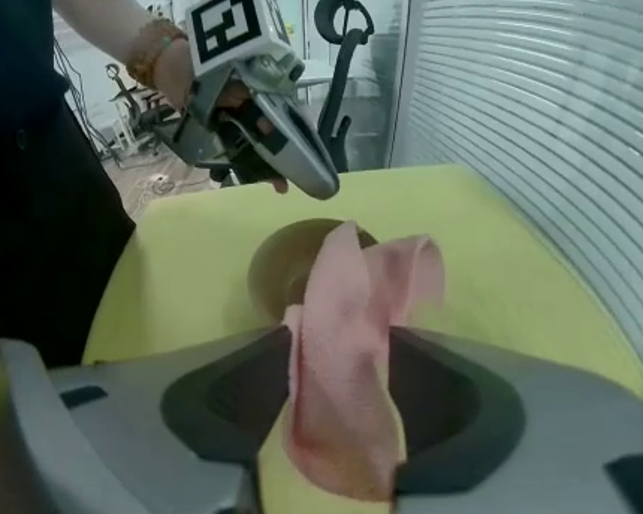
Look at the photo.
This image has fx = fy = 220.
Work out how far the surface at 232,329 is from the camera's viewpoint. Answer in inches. Close to 8.9 inches.
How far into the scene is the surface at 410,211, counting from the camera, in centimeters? 31.2 centimeters from the camera.
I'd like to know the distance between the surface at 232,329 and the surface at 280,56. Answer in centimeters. Roughly 25.5 centimeters.
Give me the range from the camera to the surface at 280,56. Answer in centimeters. 13.6 centimeters from the camera.
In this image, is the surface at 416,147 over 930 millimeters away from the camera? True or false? False
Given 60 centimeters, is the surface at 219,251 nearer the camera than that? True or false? True
